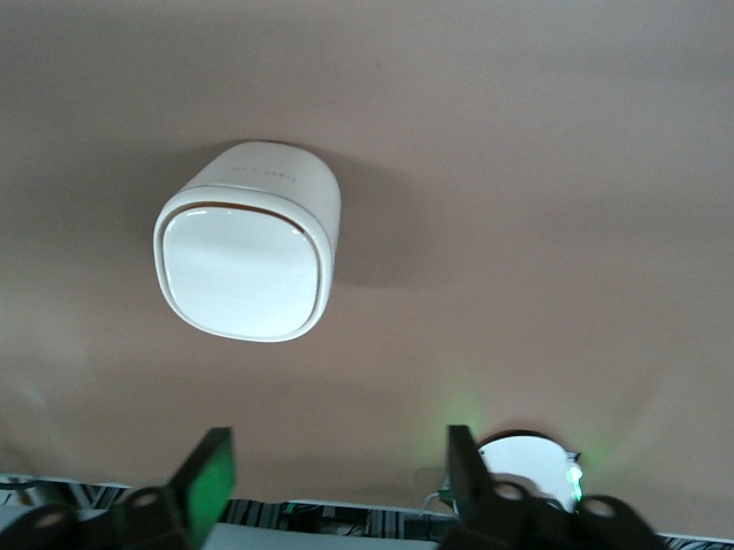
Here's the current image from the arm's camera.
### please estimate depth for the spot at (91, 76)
38.7 cm

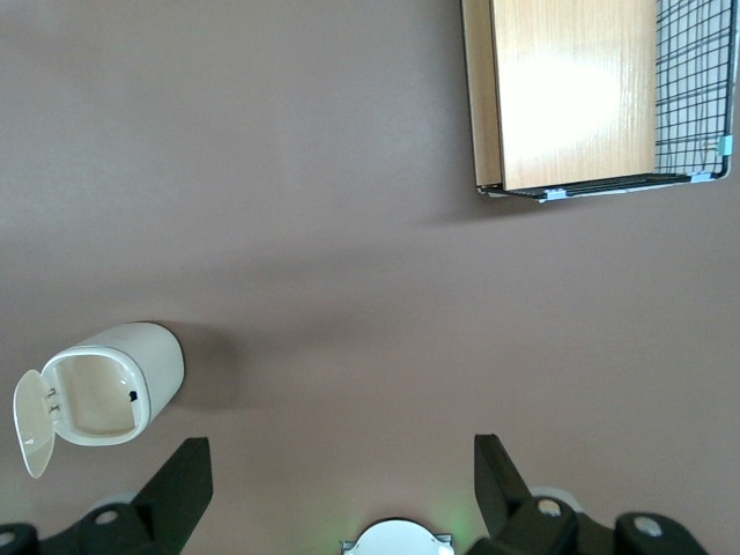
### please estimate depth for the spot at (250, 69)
59.4 cm

